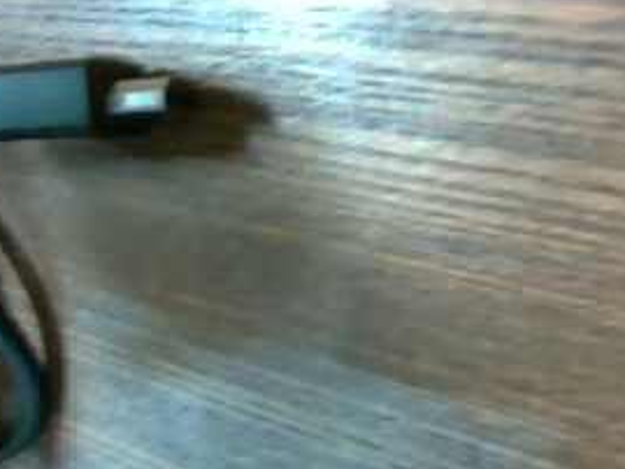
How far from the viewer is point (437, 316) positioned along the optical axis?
0.339 feet

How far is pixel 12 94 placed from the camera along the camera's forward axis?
106mm

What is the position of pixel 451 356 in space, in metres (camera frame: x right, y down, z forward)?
(0.019, 0.017, 0.103)

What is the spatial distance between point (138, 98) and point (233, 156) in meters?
0.017

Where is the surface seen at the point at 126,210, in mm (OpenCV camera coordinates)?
(-32, -4, 128)

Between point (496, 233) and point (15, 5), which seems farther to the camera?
point (15, 5)

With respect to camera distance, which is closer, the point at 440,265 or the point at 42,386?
the point at 440,265

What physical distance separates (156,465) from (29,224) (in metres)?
0.051

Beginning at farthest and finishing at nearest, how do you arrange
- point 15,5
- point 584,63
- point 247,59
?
point 15,5
point 247,59
point 584,63

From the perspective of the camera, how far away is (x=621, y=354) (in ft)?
0.302

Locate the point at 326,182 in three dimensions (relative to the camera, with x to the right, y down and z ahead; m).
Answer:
(0.002, -0.007, 0.108)

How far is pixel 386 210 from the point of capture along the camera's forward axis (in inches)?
4.10

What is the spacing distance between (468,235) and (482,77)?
20 millimetres

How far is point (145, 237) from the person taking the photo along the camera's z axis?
0.127 meters

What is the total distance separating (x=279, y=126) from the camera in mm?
110

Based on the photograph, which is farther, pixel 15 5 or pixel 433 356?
pixel 15 5

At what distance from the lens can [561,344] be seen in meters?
0.096

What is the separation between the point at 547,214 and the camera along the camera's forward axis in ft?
0.308

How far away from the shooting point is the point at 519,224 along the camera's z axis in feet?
0.314

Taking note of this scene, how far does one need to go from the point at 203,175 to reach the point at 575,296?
2.28 inches

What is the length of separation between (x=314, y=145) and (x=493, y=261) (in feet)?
0.098

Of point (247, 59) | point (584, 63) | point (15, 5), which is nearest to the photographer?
point (584, 63)
